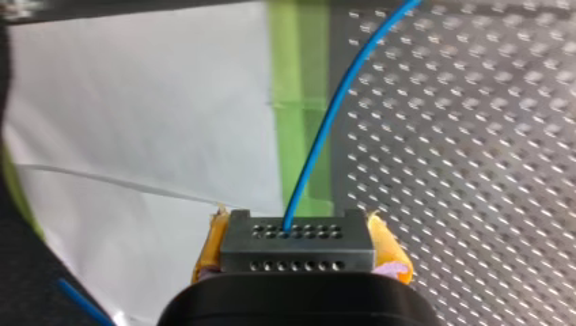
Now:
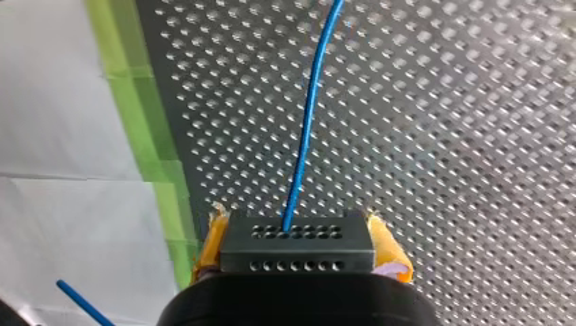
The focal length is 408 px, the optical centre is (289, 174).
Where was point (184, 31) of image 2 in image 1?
[377, 66]
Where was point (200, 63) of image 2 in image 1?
[386, 102]
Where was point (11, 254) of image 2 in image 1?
[119, 262]
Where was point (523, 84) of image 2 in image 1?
out of view
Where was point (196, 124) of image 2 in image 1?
[361, 166]
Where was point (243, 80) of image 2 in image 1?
[435, 128]
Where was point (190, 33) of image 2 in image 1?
[385, 69]
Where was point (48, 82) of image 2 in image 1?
[206, 101]
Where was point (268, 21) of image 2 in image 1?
[487, 66]
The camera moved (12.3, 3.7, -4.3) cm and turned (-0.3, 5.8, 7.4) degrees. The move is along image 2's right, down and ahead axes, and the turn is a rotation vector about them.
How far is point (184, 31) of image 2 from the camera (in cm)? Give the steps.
Match in image 1: (377, 66)
Lens distortion: small
Corrected for the turn = (377, 66) rotated by (0.3, -5.8, -7.4) degrees = (320, 58)
Shift in x = 320 − 184 = 136 px
Pixels from centre = 320 − 289 = 31 px
Depth = (focal length × move right − pixels from centre × move ahead) / shift = (408 × 12.3 − 31 × (-4.3)) / 136 = (5018.4 − (-133.3)) / 136 = 5151.7 / 136 = 37.9 cm
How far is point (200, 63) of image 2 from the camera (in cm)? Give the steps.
Match in image 1: (386, 102)
Lens distortion: small
Corrected for the turn = (386, 102) rotated by (0.3, -5.8, -7.4) degrees = (333, 92)
Shift in x = 333 − 200 = 133 px
Pixels from centre = 333 − 289 = 44 px
Depth = (focal length × move right − pixels from centre × move ahead) / shift = (408 × 12.3 − 44 × (-4.3)) / 133 = (5018.4 − (-189.2)) / 133 = 5207.6 / 133 = 39.2 cm
